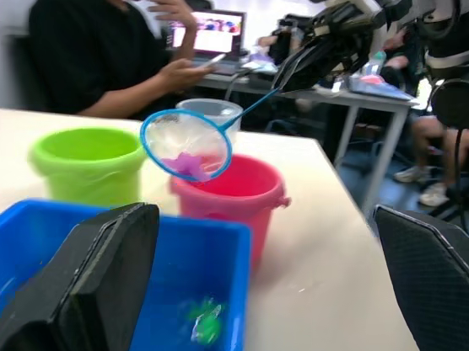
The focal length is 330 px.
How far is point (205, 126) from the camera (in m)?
0.282
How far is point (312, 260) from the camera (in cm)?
38.4
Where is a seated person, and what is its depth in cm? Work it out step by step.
Pixel: (106, 55)
Edge pixels: (34, 57), (192, 57)
Size in the image = 192 - 34 = 158 px
Actual size ≈ 40.8 cm
Distance from the camera = focal length × actual size / size in the image = 330 × 40.8 / 158 = 85.2 cm
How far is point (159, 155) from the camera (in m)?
0.268
